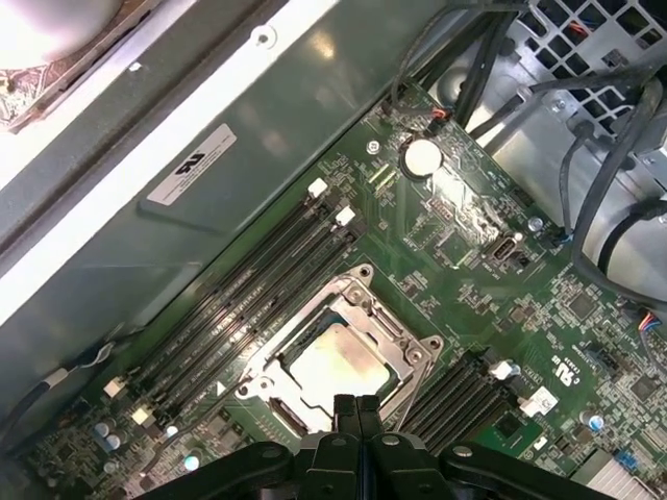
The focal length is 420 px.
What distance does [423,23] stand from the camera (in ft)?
0.614

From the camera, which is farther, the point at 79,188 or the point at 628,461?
the point at 628,461

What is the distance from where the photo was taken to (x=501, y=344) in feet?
0.756

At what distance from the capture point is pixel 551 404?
0.755 feet

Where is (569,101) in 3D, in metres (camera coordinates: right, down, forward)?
(0.140, -0.090, 0.241)

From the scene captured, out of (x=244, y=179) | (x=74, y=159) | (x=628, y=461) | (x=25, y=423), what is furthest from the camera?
(x=628, y=461)

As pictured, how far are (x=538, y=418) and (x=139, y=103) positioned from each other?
247mm

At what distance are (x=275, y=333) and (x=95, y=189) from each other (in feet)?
0.518

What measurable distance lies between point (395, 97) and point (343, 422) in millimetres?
159

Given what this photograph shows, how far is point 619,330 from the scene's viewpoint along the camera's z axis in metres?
0.232

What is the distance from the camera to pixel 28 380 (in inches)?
6.44

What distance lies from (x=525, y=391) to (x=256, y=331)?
0.504 feet

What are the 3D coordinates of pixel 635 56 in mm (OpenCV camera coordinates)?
(142, -92, 191)

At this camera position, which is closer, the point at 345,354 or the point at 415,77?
the point at 345,354

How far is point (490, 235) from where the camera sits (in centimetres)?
23.1

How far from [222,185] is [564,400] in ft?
0.711

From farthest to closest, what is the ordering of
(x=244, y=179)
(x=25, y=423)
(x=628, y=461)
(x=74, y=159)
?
1. (x=628, y=461)
2. (x=25, y=423)
3. (x=244, y=179)
4. (x=74, y=159)

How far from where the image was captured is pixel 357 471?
9.5 cm

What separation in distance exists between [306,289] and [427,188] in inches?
3.45

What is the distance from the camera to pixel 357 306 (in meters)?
0.224

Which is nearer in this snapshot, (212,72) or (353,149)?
(212,72)

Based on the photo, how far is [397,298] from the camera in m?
0.230

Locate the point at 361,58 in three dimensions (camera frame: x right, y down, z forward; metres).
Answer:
(0.011, -0.075, 0.157)
